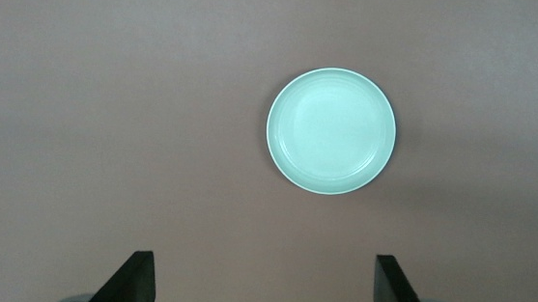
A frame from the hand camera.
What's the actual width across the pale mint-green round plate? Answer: 0.199m
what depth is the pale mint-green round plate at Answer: 0.601m
